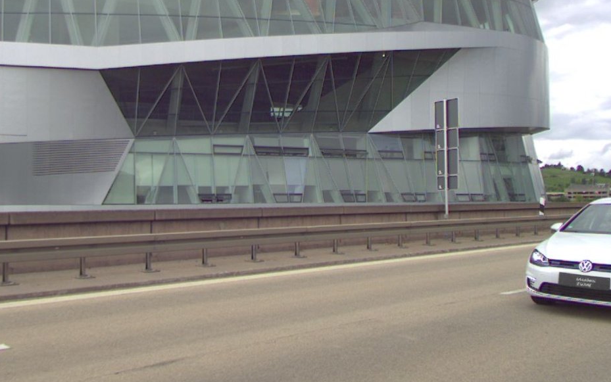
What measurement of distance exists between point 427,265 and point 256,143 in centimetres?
3770

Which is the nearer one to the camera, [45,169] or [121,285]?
[121,285]

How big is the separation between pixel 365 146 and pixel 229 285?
46.9m

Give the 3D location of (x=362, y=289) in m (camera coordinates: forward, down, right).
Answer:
(10.01, 1.41, 0.81)

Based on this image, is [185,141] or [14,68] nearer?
[14,68]

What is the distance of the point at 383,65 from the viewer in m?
54.9

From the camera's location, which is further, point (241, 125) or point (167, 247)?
point (241, 125)

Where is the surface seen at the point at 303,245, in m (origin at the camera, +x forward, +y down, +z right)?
(15.78, 1.25, -0.07)

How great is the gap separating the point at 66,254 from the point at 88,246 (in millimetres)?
430

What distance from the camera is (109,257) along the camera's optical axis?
1163 centimetres

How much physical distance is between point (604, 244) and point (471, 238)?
11.4m

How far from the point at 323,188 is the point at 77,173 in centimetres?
1936

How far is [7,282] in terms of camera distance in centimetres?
898

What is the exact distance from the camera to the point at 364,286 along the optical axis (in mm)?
10359

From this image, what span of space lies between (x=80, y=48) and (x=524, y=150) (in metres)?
43.1

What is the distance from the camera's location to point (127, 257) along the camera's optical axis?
11920 mm

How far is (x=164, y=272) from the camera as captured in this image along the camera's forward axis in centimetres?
1075

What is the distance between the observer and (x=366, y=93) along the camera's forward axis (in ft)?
182

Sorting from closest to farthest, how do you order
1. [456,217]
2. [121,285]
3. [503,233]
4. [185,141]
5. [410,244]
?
[121,285]
[410,244]
[456,217]
[503,233]
[185,141]

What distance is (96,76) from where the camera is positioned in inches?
1669

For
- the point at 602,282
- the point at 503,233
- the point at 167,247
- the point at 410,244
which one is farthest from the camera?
the point at 503,233

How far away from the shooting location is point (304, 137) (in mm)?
53132

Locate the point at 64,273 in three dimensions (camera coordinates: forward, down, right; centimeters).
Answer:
(1022, 132, -391)
